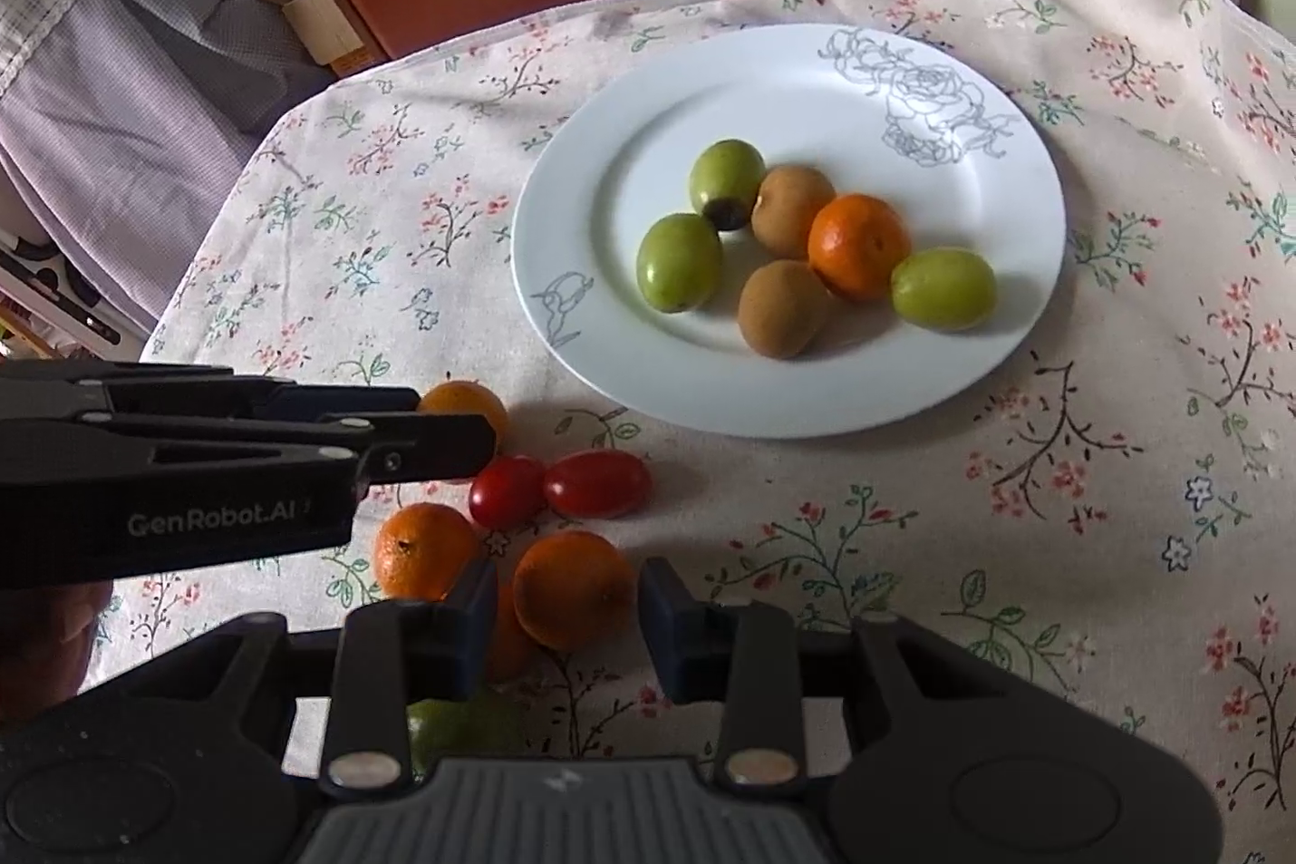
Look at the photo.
- What's the actual width across the green fruit at <679, 259>? A rough figure will do. Answer in a sentence.
- The green fruit at <679, 259> measures 3 cm across.
- The white plate is how far from the camera? A rough figure will do. Answer in a sentence.
- The camera's distance to the white plate comes out to 23 cm.
- What is the distance between the camera and the green fruit at <679, 259>? A rough figure will do. Answer in a sentence.
- Seen from the camera, the green fruit at <679, 259> lies at a depth of 20 cm.
